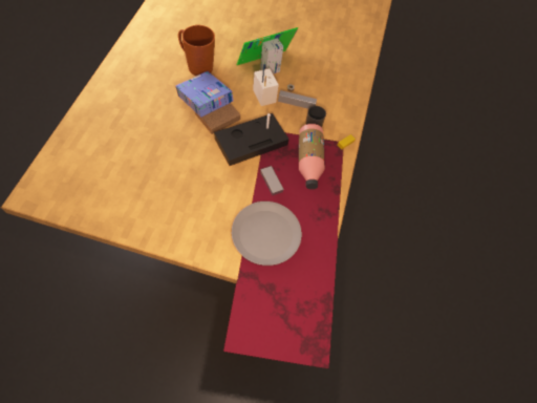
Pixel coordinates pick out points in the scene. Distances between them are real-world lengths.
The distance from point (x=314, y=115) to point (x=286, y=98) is 92 millimetres.
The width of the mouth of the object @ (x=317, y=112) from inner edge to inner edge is 48 millimetres.
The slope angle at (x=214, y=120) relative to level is 1 deg.
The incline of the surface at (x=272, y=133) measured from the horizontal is 1 deg.
